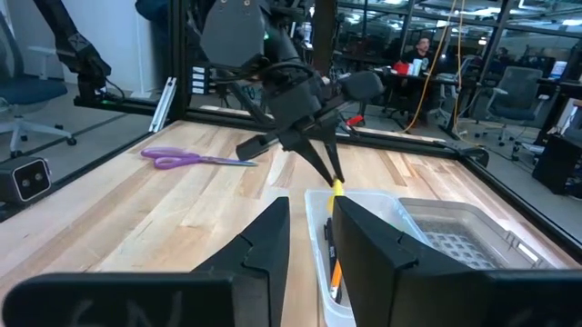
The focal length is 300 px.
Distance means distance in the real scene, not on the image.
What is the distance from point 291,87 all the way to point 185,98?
0.53 m

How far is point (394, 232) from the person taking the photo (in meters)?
0.08

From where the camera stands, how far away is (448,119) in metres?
4.01

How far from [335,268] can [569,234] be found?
380 mm

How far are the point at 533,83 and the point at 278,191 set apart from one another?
13.601ft

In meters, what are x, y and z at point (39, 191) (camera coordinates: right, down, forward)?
(-0.319, 0.036, 0.373)

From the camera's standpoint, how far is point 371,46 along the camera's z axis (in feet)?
12.57

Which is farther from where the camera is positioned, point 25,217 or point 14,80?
point 14,80

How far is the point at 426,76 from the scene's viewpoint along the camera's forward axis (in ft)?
12.01

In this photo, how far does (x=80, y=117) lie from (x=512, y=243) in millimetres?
3742

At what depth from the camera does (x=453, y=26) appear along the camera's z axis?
3.66 m

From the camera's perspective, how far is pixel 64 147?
241.4 cm

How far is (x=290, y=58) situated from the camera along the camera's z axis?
315 millimetres

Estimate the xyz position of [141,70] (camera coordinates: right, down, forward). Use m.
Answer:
(-1.829, -1.145, 3.628)

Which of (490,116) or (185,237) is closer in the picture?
(185,237)

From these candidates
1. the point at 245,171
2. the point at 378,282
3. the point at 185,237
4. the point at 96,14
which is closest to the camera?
the point at 378,282

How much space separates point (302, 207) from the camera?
444mm

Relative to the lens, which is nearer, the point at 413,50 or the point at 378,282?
the point at 378,282

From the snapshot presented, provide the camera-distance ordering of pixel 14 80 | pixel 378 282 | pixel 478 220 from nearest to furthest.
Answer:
pixel 378 282 → pixel 478 220 → pixel 14 80

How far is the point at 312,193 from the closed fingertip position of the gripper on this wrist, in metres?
0.32

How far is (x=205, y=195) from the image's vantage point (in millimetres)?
438

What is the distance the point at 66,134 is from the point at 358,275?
3129 millimetres

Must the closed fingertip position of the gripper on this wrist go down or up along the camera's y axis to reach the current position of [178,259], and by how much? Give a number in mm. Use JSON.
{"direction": "down", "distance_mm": 85}

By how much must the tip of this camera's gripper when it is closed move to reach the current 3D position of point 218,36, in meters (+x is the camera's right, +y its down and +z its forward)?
(-0.077, -0.138, 0.169)

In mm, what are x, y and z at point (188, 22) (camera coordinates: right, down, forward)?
(-237, -331, 691)

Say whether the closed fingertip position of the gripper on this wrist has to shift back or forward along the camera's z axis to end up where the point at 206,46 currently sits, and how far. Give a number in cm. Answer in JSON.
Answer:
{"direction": "forward", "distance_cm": 17.3}

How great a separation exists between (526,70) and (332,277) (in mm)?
4212
